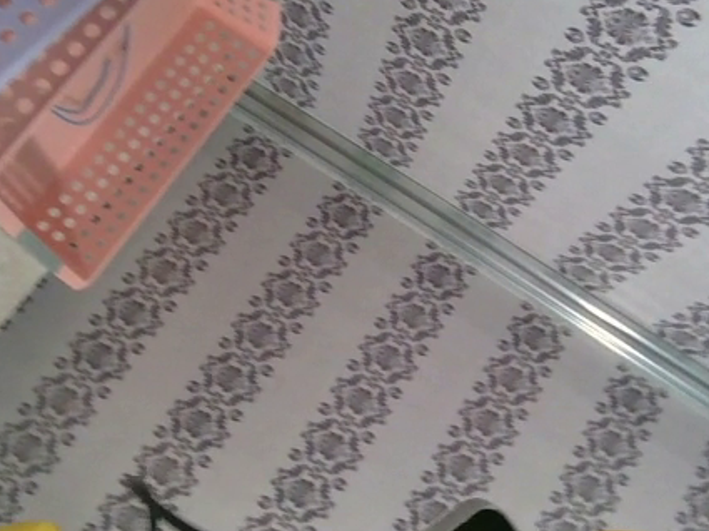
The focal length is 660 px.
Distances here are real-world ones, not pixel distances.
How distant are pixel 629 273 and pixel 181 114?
1.602 feet

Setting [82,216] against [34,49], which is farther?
[82,216]

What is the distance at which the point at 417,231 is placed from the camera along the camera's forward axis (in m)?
0.81

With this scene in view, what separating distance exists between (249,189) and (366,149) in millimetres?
148

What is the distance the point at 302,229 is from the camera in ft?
2.58

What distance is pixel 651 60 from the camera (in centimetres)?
50.8

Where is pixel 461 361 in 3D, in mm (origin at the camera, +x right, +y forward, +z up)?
(123, 760, -111)

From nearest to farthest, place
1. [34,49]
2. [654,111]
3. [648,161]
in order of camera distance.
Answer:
[34,49] → [654,111] → [648,161]

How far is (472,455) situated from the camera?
2.377ft

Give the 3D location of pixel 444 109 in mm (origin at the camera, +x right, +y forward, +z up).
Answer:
(89, 670, 154)

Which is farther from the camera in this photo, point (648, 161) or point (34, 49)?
point (648, 161)

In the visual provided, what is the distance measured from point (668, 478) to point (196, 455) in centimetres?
53.5

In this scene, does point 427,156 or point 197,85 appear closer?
point 197,85

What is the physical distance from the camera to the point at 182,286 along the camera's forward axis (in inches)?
29.16

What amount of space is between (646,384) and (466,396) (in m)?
0.22

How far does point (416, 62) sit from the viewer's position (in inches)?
25.21

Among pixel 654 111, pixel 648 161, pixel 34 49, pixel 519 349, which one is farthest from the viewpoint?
pixel 519 349

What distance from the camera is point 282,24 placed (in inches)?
27.61

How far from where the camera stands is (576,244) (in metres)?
0.73

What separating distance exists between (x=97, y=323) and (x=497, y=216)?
0.47m

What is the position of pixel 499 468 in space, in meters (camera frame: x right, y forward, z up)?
(0.162, 0.724, -0.226)

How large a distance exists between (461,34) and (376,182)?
0.25 meters

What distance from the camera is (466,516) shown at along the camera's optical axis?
188 mm
